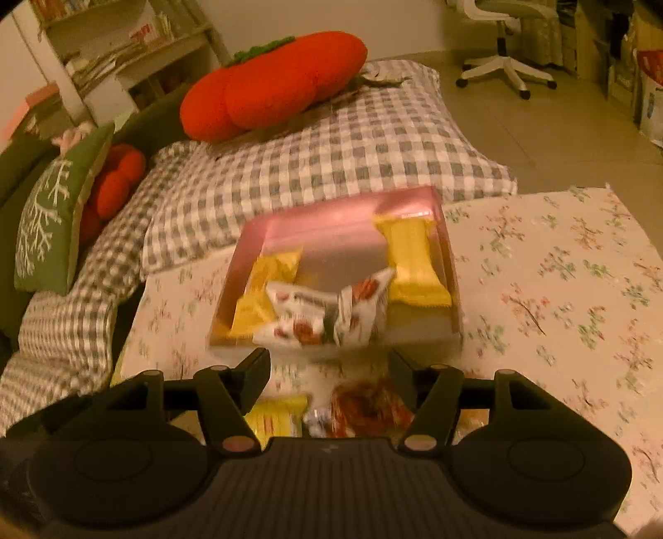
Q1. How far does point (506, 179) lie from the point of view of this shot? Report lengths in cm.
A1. 34.6

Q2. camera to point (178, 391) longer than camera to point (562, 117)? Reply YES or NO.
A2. NO

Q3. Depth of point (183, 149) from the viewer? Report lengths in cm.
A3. 65.4

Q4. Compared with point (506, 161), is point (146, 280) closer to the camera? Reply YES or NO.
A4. YES

